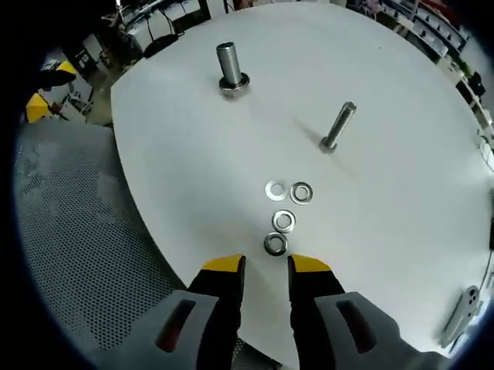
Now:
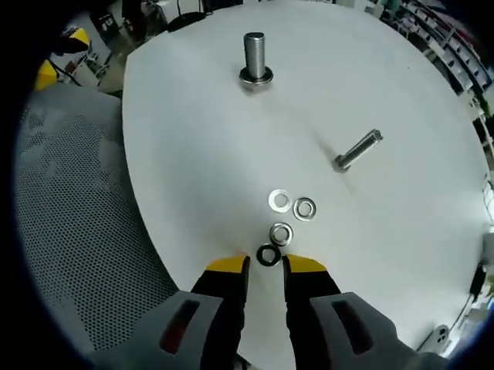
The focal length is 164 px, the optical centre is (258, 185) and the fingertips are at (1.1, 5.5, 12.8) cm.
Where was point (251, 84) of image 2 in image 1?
[231, 91]
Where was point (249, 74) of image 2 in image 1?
[227, 82]
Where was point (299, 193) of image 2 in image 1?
[293, 180]
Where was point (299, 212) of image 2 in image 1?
[297, 197]
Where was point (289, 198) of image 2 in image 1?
[284, 186]
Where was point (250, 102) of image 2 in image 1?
[232, 106]
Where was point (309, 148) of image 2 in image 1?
[295, 137]
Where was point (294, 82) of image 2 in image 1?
[270, 81]
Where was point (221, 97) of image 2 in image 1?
[205, 107]
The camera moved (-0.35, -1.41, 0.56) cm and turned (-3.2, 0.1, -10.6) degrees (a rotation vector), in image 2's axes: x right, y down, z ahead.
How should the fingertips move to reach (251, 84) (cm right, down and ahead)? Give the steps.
In image 1: (231, 91)
Lens distortion: too large to triangulate
Depth: about 14.5 cm
Right of the camera: about -0.8 cm
Down from the camera: about -10.4 cm
From the fingertips = (right, down, depth) - fingertips = (-0.8, -10.4, 14.5) - (1.1, 5.5, 12.8) = (-1.9, -15.9, 1.7) cm
Between the fingers? no
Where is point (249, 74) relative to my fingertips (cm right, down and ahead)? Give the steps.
In image 1: (227, 82)
Lens distortion: too large to triangulate
Depth: about 14.1 cm
Right of the camera: about -1.0 cm
Down from the camera: about -11.5 cm
From the fingertips = (right, down, depth) - fingertips = (-1.0, -11.5, 14.1) - (1.1, 5.5, 12.8) = (-2.1, -17.0, 1.3) cm
Between the fingers? no
